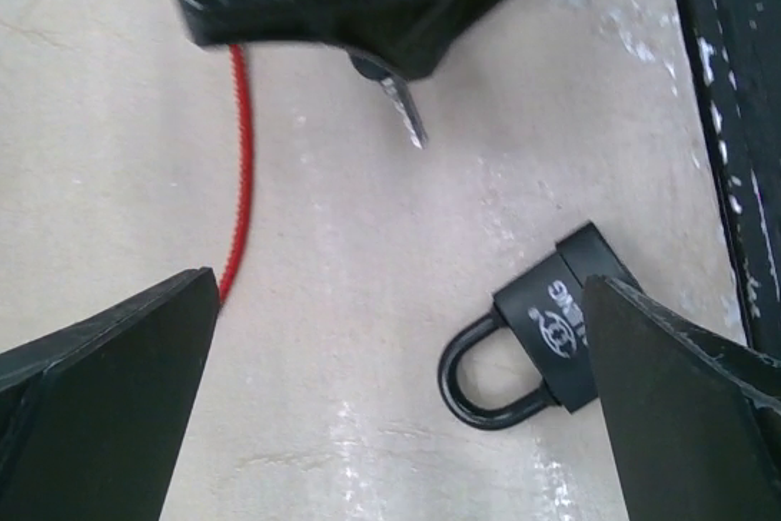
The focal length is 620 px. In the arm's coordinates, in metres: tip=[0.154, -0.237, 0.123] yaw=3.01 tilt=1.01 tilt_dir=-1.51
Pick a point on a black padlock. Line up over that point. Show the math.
Black padlock: at (535, 304)
Spot straight below the gripper: (486, 281)
Offset right in the picture ≈ 0.023 m
Offset up in the picture ≈ -0.008 m
Picture right, in the arm's axes = (cos(yaw), sin(yaw)) = (cos(3.01), sin(3.01)) = (-0.991, 0.131)
Picture up, in the arm's axes = (-sin(yaw), cos(yaw)) = (-0.131, -0.991)
Move = offset right × picture right + offset up × picture up = 0.023 × (-0.991, 0.131) + (-0.008) × (-0.131, -0.991) = (-0.022, 0.011) m
New position = tip + move = (0.154, -0.237) + (-0.022, 0.011) = (0.132, -0.226) m
Length of the move = √((-0.022)² + 0.011²) = 0.025 m
Already lined up (within 0.02 m)? 0.025 ≥ 0.02, so no
